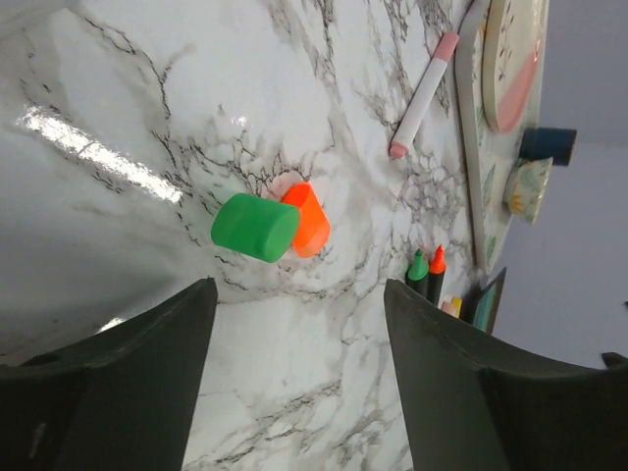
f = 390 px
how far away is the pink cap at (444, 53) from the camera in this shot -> That's 300 millimeters.
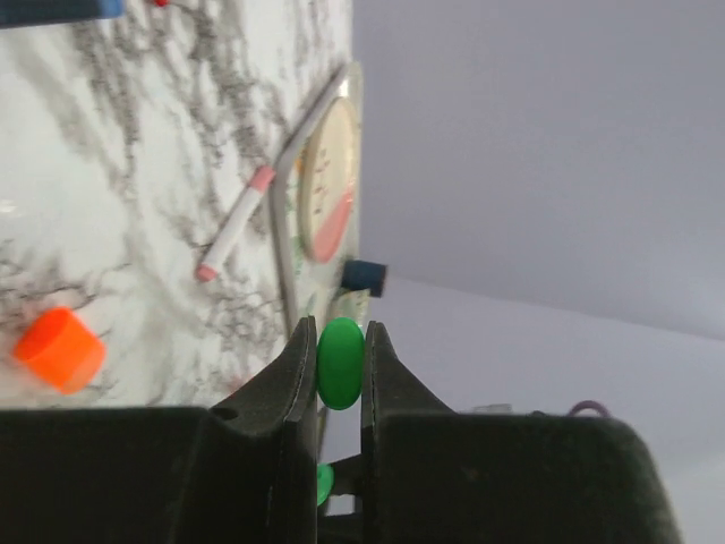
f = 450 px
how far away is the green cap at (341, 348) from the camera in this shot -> That's 121 millimeters.
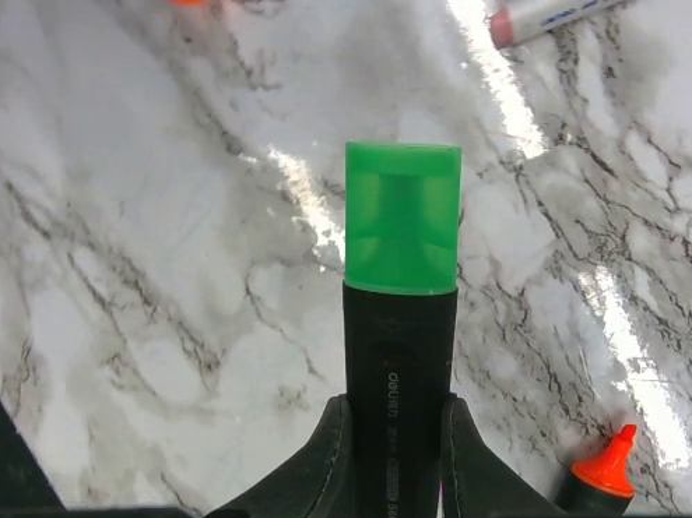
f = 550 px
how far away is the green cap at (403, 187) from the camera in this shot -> That's 115 millimeters.
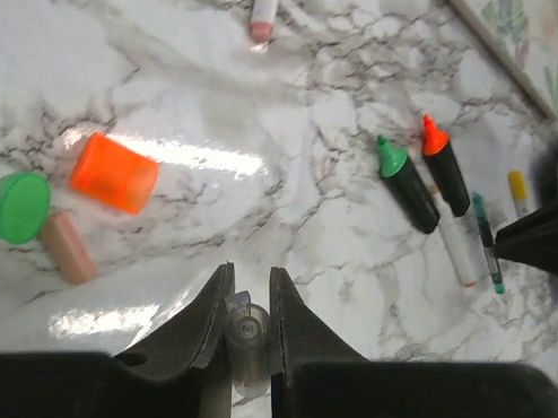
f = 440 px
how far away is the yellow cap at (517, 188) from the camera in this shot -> That's 456 millimeters.
